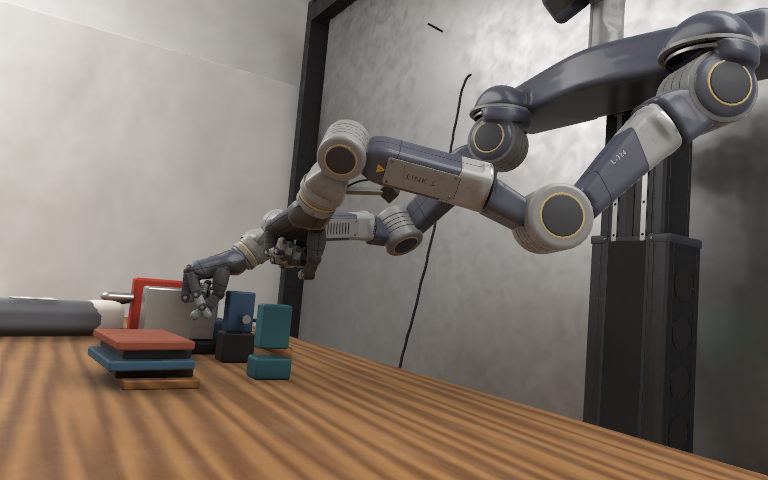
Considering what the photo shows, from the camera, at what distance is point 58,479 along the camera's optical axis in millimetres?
413

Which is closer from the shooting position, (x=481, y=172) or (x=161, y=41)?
(x=481, y=172)

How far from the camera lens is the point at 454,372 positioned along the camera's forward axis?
177.3 cm

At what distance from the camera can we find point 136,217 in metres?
2.611

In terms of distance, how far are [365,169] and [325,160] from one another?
5.4 centimetres

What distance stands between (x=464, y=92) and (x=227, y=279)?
1.176 meters

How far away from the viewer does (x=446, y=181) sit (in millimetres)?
752

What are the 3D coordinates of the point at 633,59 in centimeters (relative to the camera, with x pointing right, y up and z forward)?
(41.2, 29.8, 93.3)

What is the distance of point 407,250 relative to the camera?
1.302 metres

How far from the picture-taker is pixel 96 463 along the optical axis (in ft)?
1.487

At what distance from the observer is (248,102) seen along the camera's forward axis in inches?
114.86

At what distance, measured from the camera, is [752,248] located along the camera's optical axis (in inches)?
43.27

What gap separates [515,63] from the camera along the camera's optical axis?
5.614 ft

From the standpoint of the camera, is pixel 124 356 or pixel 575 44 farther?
pixel 575 44

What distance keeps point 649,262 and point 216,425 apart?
31.29 inches

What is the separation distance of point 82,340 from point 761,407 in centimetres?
132.6

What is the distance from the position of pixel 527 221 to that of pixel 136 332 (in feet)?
1.883

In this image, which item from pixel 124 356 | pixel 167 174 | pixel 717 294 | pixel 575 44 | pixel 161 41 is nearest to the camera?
pixel 124 356

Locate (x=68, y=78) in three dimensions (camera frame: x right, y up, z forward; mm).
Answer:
(-1379, 706, 2473)

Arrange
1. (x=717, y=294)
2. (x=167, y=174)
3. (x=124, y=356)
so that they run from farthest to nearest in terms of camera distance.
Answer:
1. (x=167, y=174)
2. (x=717, y=294)
3. (x=124, y=356)

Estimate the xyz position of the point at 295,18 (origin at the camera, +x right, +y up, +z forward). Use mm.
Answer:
(-529, 1323, 3380)

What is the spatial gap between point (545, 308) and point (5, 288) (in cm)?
215.3

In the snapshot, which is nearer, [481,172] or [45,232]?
[481,172]
